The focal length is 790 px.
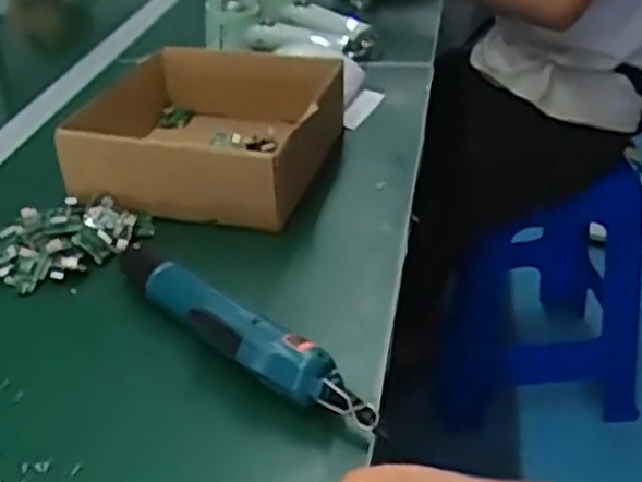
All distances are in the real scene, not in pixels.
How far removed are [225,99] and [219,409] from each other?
40.8 centimetres

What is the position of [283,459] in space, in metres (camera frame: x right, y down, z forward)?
(-0.021, 0.123, 0.444)

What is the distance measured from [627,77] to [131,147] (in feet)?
2.73

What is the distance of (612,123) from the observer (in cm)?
121.6

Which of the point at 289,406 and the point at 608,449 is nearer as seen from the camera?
the point at 289,406

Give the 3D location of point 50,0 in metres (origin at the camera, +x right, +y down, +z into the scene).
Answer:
(-0.870, -0.774, 2.526)

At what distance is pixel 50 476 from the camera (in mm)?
428

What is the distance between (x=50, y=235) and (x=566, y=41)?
834mm

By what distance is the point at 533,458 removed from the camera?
5.098ft

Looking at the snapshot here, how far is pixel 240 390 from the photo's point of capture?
0.47 metres

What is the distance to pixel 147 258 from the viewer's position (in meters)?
0.57

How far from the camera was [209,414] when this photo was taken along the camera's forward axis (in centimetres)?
46.1

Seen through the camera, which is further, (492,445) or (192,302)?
(492,445)

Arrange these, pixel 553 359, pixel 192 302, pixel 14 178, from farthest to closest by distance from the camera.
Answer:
1. pixel 553 359
2. pixel 14 178
3. pixel 192 302

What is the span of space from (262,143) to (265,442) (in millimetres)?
374

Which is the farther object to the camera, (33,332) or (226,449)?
(33,332)

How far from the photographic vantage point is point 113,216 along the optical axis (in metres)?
0.62

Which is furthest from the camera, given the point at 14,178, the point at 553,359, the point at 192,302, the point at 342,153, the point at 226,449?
the point at 553,359

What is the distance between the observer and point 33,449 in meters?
0.44

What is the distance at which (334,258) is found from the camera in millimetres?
618

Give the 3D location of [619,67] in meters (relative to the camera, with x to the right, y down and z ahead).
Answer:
(0.431, -0.251, 1.153)

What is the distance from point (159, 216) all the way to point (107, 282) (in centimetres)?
9.5

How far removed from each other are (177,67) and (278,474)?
1.561ft
